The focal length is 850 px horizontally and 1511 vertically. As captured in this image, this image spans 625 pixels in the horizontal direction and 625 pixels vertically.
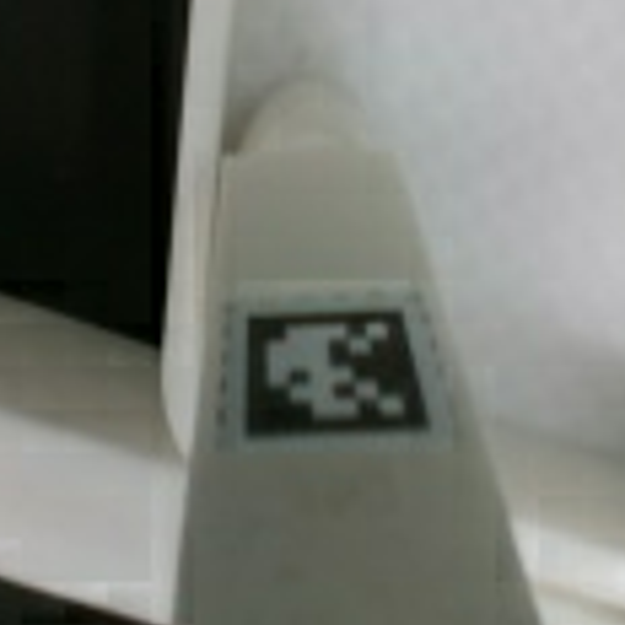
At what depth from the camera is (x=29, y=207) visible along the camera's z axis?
0.18 m

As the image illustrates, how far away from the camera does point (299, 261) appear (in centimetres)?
11.1

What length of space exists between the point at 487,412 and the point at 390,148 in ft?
0.14

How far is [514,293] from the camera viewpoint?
0.19 metres

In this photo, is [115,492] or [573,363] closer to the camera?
[115,492]

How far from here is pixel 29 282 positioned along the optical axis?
18.5 centimetres

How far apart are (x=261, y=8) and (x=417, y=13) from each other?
3.2 centimetres

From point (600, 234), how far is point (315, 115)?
0.07 m

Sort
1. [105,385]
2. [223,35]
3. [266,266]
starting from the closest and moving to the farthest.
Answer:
[266,266], [223,35], [105,385]

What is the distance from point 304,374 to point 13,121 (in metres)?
0.11

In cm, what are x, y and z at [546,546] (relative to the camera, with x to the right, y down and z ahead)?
(4.7, 2.6, 17.1)

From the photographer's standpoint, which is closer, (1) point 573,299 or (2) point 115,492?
(2) point 115,492

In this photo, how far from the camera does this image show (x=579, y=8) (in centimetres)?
17.5

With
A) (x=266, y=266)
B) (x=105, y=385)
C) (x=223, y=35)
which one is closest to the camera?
(x=266, y=266)

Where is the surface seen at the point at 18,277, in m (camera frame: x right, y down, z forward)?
(-0.064, -0.004, 0.184)

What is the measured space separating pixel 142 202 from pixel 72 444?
0.115 feet

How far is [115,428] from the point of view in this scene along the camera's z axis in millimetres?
167

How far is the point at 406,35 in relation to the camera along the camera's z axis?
6.89 inches

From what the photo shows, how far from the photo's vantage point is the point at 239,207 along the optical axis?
0.12 m

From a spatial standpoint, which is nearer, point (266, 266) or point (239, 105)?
point (266, 266)

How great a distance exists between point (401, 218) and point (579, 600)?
0.08 metres

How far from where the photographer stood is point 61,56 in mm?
175

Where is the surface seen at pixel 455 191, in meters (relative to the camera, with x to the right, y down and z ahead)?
(0.030, -0.015, 0.182)
